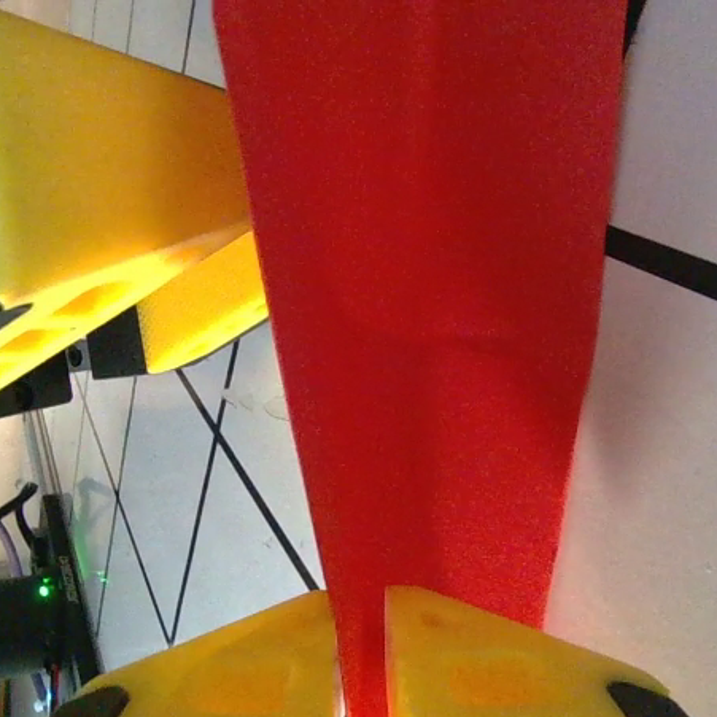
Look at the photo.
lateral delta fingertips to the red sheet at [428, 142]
right: 0.9 cm
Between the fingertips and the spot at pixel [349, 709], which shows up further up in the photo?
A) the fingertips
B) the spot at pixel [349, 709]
A
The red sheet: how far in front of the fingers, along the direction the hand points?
2.5 cm
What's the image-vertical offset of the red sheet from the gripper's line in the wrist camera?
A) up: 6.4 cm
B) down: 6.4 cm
A
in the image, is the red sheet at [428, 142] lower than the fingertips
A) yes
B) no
B
